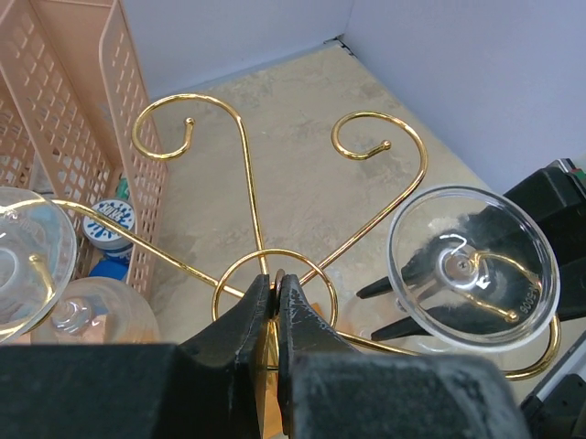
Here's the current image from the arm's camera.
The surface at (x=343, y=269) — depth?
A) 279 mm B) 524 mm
B

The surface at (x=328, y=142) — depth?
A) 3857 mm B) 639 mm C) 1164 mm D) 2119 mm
B

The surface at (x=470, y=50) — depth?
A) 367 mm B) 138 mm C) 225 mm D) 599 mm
D

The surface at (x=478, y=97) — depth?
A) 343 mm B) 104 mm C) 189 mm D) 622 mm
D

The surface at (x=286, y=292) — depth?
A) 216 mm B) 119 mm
B

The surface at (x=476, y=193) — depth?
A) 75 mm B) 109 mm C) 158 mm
C

